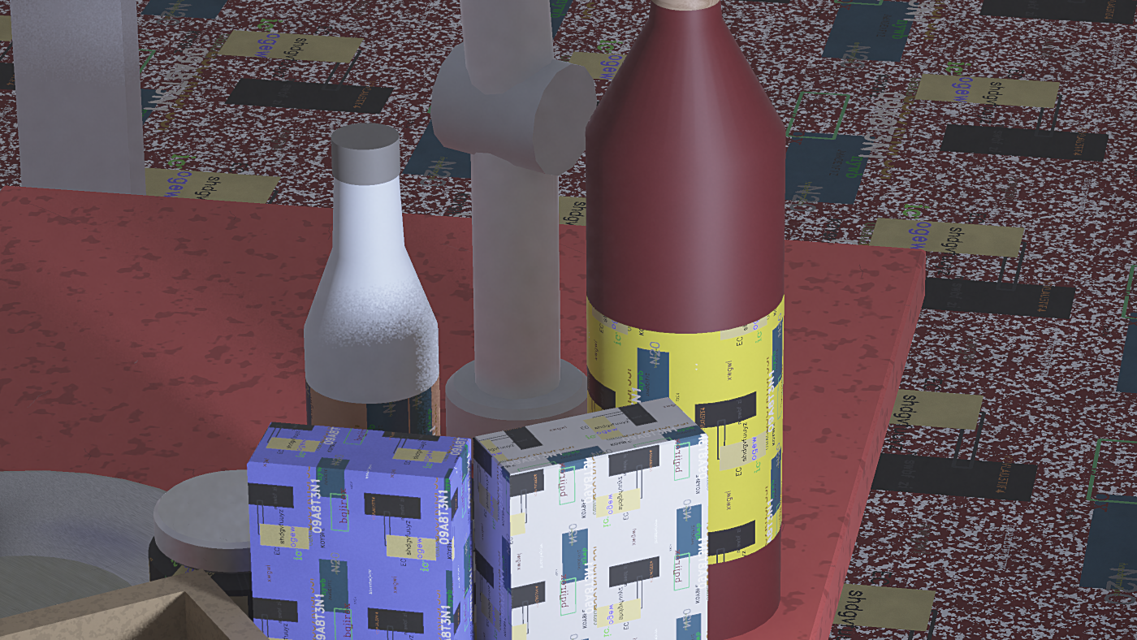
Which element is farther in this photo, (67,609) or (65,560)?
(65,560)

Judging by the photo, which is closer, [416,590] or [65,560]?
[416,590]

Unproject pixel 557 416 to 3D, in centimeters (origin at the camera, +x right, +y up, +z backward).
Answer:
(-0.5, -4.6, -229.1)

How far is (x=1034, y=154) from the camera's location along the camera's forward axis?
13.645ft

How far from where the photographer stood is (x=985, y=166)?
413.6cm

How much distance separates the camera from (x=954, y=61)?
435.2 cm

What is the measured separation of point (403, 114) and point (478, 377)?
6.429 feet

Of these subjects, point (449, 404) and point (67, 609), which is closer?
point (67, 609)

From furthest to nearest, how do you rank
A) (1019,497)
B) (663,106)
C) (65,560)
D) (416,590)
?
(1019,497) > (65,560) > (663,106) > (416,590)

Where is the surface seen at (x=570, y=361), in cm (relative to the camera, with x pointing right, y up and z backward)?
(0.1, -2.1, -241.4)

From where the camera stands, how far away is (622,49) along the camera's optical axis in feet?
14.384

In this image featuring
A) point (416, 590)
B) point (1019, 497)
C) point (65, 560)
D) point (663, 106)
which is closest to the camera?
point (416, 590)

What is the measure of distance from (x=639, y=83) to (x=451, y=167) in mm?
2089

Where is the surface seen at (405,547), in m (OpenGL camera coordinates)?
(-0.065, -0.091, -1.906)

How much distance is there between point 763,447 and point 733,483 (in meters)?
0.021

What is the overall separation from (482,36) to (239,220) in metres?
0.392

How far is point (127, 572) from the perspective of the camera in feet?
7.232

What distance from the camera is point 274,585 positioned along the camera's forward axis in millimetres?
1926

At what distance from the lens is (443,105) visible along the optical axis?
2.243 m

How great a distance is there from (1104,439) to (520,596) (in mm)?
1788

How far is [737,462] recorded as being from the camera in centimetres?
211.8

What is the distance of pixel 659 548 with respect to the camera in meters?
1.948

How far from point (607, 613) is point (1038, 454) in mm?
1727
